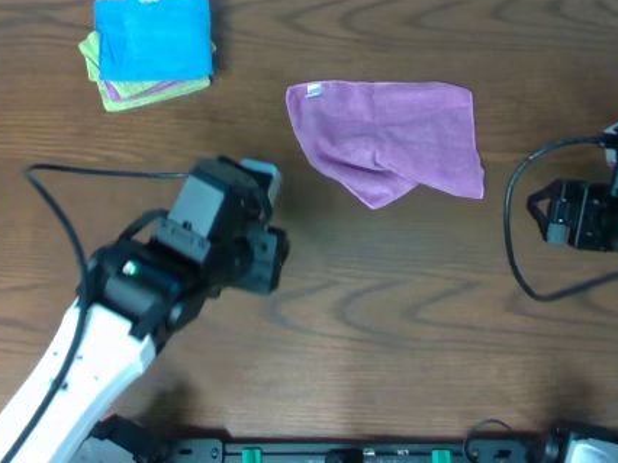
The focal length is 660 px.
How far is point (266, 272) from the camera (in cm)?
65.5
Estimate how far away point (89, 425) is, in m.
0.47
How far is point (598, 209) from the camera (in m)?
0.64
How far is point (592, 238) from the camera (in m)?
0.65
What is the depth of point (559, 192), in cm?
65.8
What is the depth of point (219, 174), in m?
0.54
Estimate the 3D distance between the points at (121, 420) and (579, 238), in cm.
51.1
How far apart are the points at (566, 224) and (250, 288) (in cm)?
32.2
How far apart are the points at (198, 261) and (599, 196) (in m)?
0.39
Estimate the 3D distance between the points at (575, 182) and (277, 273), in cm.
31.1
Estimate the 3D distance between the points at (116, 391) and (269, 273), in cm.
20.9
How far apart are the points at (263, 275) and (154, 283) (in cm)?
17.6
